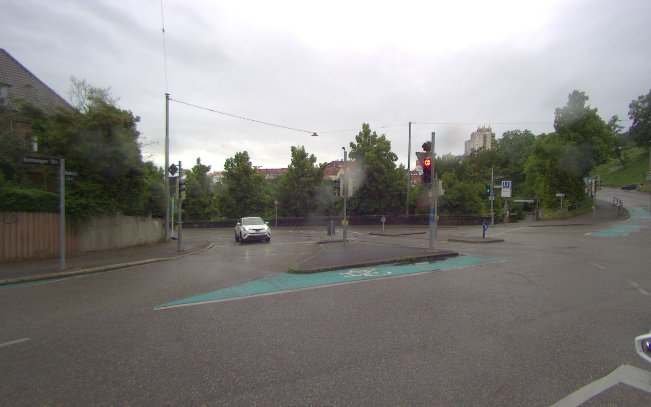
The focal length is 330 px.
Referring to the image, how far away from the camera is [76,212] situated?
1318 cm

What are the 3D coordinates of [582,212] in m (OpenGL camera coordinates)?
(22.37, -0.55, -29.38)

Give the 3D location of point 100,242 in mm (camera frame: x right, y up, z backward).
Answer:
(-9858, -1533, -14475)

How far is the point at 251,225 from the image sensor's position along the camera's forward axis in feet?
65.8

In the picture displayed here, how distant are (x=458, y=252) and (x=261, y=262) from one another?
6.58 m

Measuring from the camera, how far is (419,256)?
34.2 ft

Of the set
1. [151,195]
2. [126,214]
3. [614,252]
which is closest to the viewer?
[614,252]

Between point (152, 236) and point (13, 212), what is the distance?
819 centimetres

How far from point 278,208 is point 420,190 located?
1905 cm

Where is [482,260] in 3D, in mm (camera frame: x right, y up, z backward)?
(4411, -1513, -9534)

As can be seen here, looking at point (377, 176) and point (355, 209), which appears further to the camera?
point (355, 209)

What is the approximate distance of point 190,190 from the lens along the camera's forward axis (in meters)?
48.6

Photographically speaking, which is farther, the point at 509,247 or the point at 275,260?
the point at 509,247

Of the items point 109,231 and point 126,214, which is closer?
point 109,231

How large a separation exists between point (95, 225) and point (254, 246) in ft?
22.2

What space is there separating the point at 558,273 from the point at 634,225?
17.5 metres

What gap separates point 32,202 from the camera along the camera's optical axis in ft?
38.3

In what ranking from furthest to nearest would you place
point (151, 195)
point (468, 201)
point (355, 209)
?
point (355, 209), point (468, 201), point (151, 195)

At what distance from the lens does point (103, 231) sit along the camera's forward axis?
14.7 meters

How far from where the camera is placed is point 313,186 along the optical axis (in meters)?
39.0

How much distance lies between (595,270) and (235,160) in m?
42.9

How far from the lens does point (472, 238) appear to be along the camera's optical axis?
605 inches

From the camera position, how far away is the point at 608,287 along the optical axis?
253 inches
